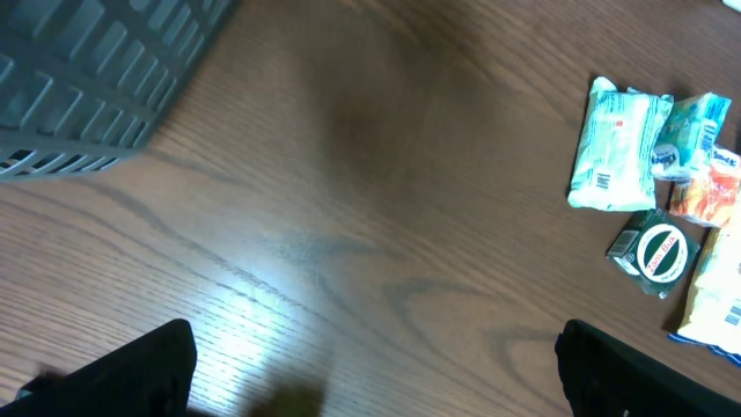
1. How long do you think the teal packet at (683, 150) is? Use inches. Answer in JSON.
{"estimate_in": 3.1}
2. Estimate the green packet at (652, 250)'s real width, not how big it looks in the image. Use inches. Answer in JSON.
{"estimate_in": 2.7}
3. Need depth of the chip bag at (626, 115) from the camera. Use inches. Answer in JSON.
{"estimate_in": 13.3}
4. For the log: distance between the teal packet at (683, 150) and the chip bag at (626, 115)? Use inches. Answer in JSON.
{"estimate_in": 2.3}
